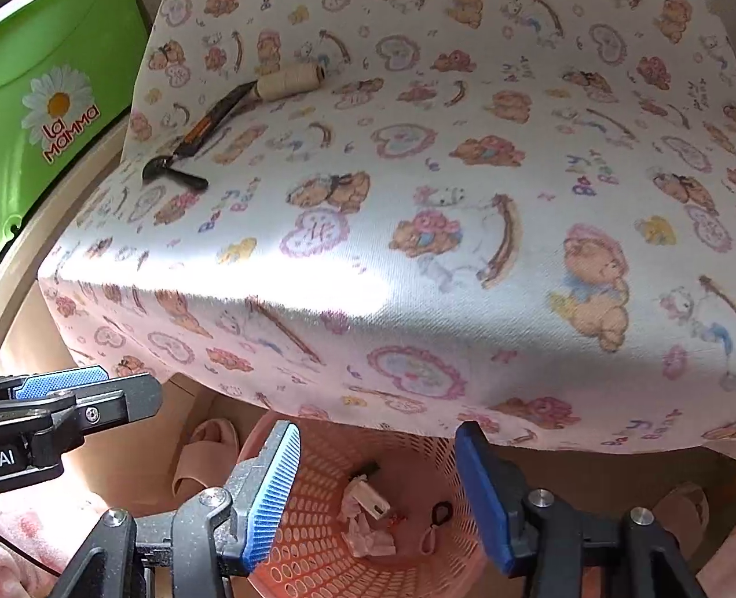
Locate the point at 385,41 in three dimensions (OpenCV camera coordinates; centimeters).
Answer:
(1.2, -20.5, 22.7)

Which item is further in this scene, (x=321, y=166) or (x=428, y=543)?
(x=428, y=543)

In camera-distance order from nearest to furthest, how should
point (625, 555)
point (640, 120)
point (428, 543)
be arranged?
point (625, 555) < point (640, 120) < point (428, 543)

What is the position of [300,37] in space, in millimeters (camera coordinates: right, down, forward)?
(-57, -222, 237)

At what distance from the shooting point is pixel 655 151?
0.13 metres

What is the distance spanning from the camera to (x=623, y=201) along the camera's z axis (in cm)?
11.4

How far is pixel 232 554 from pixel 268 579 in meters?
0.27

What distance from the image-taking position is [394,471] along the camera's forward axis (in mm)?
458

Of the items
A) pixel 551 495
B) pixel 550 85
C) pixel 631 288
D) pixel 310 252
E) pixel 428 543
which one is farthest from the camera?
pixel 428 543

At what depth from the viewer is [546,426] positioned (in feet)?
0.38

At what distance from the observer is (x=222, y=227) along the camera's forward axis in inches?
6.07

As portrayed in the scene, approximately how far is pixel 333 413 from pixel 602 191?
19.3 centimetres

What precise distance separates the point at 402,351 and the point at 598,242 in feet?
0.26

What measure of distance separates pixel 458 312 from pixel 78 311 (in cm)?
34.3

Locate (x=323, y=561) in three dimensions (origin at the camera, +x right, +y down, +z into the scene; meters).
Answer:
(-0.055, 0.304, 0.331)

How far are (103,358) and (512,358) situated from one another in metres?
0.39

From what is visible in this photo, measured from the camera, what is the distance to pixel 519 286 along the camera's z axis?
0.10m

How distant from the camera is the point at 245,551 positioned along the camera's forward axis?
58 millimetres

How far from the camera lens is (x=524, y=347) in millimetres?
94

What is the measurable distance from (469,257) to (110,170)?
0.45 m

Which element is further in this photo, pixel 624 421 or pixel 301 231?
pixel 301 231

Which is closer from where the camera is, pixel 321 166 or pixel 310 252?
pixel 310 252

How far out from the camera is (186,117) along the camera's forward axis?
29.4cm
